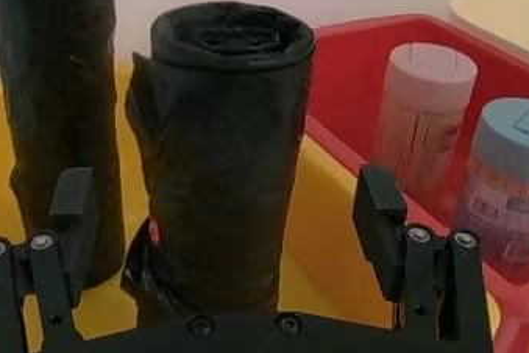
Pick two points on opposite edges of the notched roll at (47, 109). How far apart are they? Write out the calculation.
Real size ≈ 4.3 cm
Edge pixels: (7, 114), (114, 101)
Apparent size = √((114 − 7)² + (114 − 101)²) = 108 px
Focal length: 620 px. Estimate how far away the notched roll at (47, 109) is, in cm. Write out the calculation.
Depth = focal length × real size / apparent size = 620 × 4.3 / 108 = 24.7 cm
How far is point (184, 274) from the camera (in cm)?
20.0
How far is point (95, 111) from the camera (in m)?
0.250
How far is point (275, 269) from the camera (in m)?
0.213
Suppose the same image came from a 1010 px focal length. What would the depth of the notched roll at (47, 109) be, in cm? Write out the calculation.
Depth = focal length × real size / apparent size = 1010 × 4.3 / 108 = 40.2 cm
